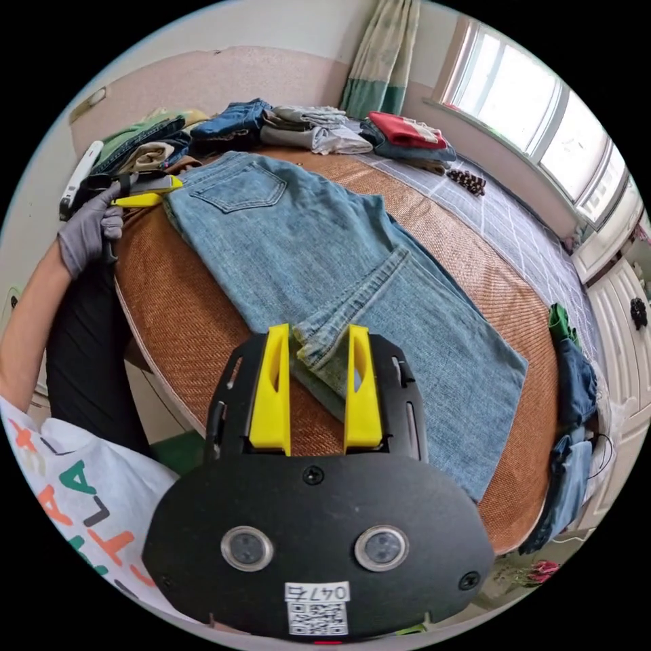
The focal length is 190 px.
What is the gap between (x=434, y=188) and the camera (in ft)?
2.102

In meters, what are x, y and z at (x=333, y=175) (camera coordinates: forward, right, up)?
(0.525, 0.019, 0.537)

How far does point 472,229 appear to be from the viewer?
0.566m

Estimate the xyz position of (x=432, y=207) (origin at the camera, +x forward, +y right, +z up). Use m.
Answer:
(0.556, 0.386, 0.464)

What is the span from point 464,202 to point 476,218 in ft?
0.420

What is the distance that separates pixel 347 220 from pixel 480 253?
0.507 metres

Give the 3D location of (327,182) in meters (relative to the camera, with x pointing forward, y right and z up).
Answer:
(0.394, -0.001, 0.375)

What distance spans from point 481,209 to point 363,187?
30.78 inches

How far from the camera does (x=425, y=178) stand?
2.220ft

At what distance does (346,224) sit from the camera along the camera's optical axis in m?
0.367

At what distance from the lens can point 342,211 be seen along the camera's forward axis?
37.5 centimetres

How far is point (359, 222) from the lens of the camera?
37.8cm

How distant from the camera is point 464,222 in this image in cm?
57.2

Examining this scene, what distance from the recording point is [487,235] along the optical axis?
0.590 m

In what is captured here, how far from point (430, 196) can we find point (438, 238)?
0.304 metres

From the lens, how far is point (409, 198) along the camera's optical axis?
0.544 metres

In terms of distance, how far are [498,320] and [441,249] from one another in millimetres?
258
